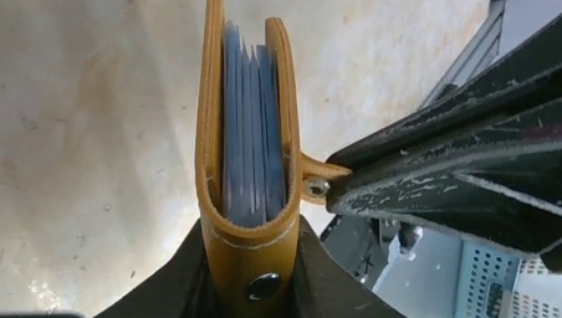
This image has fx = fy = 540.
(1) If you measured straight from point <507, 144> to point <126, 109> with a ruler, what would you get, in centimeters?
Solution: 12.2 cm
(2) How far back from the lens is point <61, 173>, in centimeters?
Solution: 16.8 cm
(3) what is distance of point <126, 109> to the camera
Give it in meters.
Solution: 0.187 m
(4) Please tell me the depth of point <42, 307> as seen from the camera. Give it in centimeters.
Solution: 17.4 cm
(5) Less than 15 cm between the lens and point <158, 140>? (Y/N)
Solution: N
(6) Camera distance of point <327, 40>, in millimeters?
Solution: 307 mm
